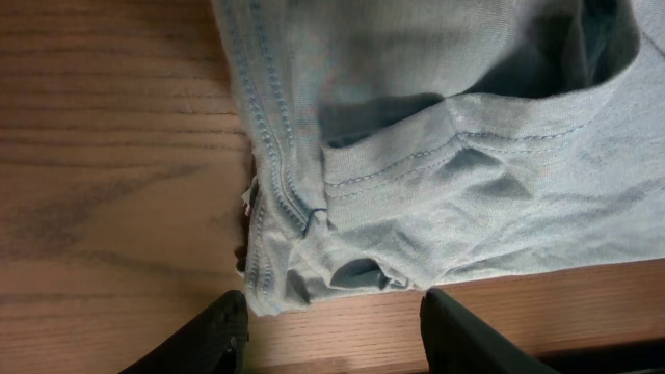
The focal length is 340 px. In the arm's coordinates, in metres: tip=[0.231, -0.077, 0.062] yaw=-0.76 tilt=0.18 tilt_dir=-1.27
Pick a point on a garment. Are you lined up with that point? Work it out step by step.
Garment: at (453, 118)
Going straight down, the gripper lands at: (311, 191)
Gap right in the image ≈ 0.059 m
Gap up in the image ≈ 0.030 m
Image right, in the arm's axes = (cos(yaw), sin(yaw)) = (cos(-0.76), sin(-0.76)) = (0.725, -0.689)
Image up, in the arm's axes = (-sin(yaw), cos(yaw)) = (0.689, 0.725)
Move = gap right × image right + gap up × image up = 0.059 × (0.725, -0.689) + 0.030 × (0.689, 0.725) = (0.063, -0.019) m
New position = tip + move = (0.231, -0.077) + (0.063, -0.019) = (0.294, -0.096) m
Distance to move = √(0.063² + (-0.019)²) = 0.066 m
Lined up (within 0.02 m)? 0.066 ≥ 0.02, so no
